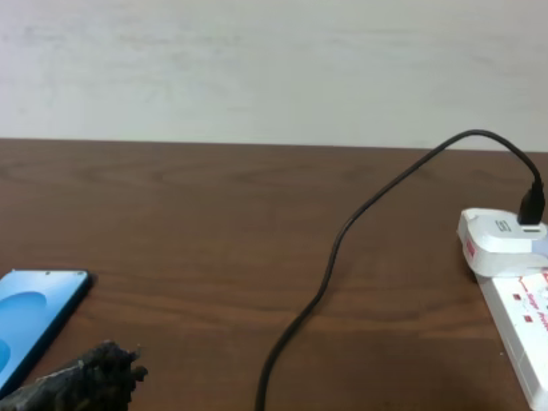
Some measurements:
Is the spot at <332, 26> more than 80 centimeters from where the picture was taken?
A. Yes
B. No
B
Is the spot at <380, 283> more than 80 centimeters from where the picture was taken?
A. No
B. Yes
A
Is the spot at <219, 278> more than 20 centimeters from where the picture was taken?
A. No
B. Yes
B
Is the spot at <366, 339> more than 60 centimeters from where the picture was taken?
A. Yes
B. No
B
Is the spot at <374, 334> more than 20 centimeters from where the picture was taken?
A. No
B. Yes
B
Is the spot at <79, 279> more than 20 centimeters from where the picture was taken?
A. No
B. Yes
B
